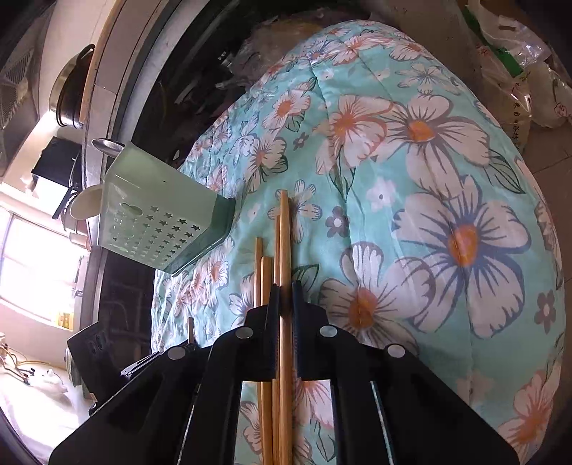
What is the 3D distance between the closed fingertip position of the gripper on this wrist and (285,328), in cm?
2.0

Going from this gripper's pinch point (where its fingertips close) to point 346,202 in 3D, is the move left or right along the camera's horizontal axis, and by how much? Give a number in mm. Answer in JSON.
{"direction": "right", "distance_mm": 33}

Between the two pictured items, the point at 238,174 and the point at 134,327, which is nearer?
the point at 238,174

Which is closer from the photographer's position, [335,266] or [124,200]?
[335,266]

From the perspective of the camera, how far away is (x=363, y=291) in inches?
3.75

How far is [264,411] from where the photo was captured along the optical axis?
11.3cm

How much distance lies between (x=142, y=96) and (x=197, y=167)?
186 mm

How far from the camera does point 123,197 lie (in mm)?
169

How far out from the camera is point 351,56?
147 mm

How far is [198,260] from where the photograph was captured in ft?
0.830

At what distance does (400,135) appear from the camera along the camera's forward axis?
0.093 metres

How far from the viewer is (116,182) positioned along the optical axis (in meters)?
0.153

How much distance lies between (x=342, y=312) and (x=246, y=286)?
0.279ft

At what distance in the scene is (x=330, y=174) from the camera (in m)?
0.127

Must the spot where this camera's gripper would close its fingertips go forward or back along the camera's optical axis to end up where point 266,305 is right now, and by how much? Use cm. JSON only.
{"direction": "back", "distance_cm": 3.1}

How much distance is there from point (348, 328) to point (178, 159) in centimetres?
78.5

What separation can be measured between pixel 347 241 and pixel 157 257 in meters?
0.269

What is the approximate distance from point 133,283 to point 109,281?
245mm

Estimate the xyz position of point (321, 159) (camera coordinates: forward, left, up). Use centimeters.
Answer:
(13.5, -2.5, 5.0)

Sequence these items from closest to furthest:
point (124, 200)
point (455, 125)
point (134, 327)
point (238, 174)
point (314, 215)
point (455, 125) → point (314, 215) → point (124, 200) → point (238, 174) → point (134, 327)

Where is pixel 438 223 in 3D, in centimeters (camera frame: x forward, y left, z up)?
(7.3, -6.3, 0.5)

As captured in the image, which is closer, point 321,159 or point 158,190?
point 321,159

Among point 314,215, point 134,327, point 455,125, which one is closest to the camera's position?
point 455,125

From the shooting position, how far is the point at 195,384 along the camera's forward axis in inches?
2.40

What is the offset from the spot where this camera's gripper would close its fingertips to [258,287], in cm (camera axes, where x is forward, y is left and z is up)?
(2.3, 1.9, 0.1)

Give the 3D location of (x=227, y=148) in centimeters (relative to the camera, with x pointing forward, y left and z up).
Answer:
(29.7, 8.2, 12.9)

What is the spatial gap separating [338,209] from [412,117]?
0.225ft
